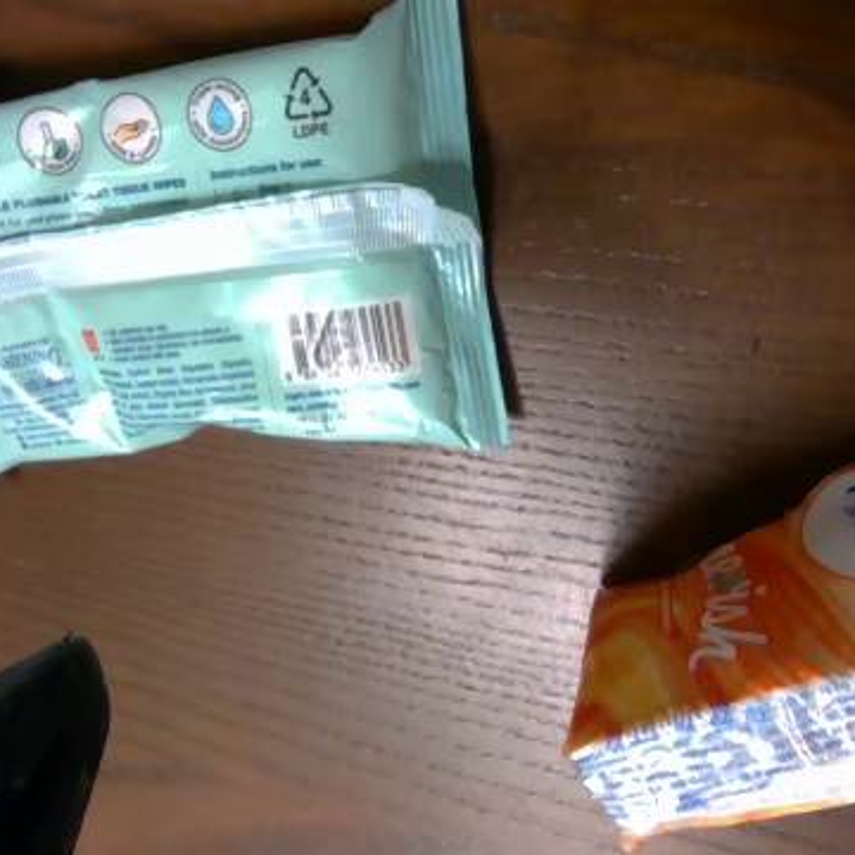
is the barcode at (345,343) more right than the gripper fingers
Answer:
Nope.
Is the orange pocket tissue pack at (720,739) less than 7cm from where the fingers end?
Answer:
Yep.
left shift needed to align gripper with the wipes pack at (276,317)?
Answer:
Yep.
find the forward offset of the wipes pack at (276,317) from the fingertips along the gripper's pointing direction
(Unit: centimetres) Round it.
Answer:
8cm.
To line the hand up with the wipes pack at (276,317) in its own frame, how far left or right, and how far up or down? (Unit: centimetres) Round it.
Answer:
4cm to the left / 3cm up.
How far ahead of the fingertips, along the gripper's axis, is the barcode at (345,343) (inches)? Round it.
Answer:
3in.
